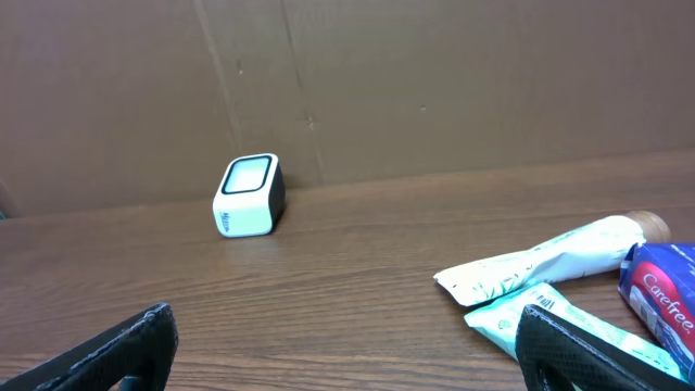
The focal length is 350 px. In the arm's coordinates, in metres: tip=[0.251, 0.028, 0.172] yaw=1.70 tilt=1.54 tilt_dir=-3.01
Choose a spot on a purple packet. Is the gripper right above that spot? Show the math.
Purple packet: pixel (657, 267)
Where the gripper would land: below the picture
Gap right in the picture ≈ 0.212 m
Gap up in the picture ≈ 0.139 m
Picture right, in the arm's axes = (cos(yaw), sin(yaw)) = (cos(1.70), sin(1.70)) = (-0.129, 0.992)
Picture up, in the arm's axes = (-sin(yaw), cos(yaw)) = (-0.992, -0.129)
Move = gap right × picture right + gap up × picture up = 0.212 × (-0.129, 0.992) + 0.139 × (-0.992, -0.129) = (-0.165, 0.192) m
Goal = tip + move = (0.251, 0.028) + (-0.165, 0.192) = (0.086, 0.220) m
Distance to move = √((-0.165)² + 0.192²) = 0.253 m
Lined up (within 0.02 m)? 0.253 ≥ 0.02, so no
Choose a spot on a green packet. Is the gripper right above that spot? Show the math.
Green packet: pixel (493, 319)
Where the gripper would land: below the picture
Gap right in the picture ≈ 0.094 m
Gap up in the picture ≈ 0.142 m
Picture right, in the arm's axes = (cos(yaw), sin(yaw)) = (cos(1.70), sin(1.70)) = (-0.129, 0.992)
Picture up, in the arm's axes = (-sin(yaw), cos(yaw)) = (-0.992, -0.129)
Move = gap right × picture right + gap up × picture up = 0.094 × (-0.129, 0.992) + 0.142 × (-0.992, -0.129) = (-0.153, 0.075) m
Goal = tip + move = (0.251, 0.028) + (-0.153, 0.075) = (0.098, 0.103) m
Distance to move = √((-0.153)² + 0.075²) = 0.170 m
Lined up (within 0.02 m)? 0.170 ≥ 0.02, so no
